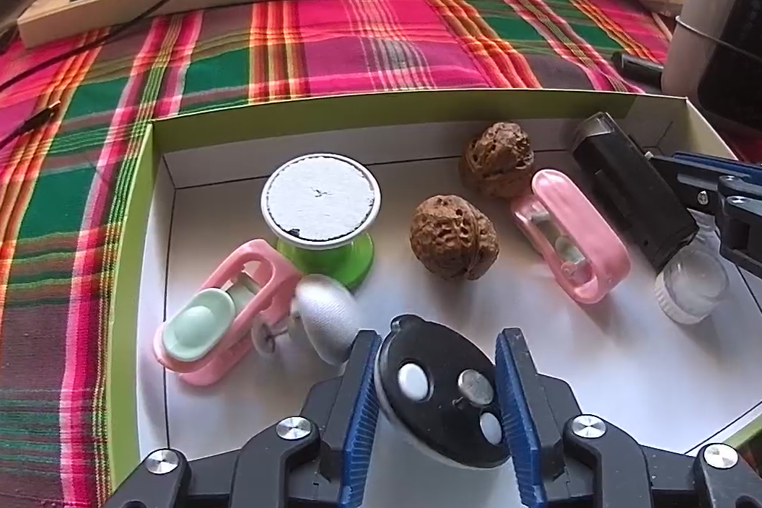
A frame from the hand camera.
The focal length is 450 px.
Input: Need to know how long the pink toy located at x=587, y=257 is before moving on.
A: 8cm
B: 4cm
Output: B
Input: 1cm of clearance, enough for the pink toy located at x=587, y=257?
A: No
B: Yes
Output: A
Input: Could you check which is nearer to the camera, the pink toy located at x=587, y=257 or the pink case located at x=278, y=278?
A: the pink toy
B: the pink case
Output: B
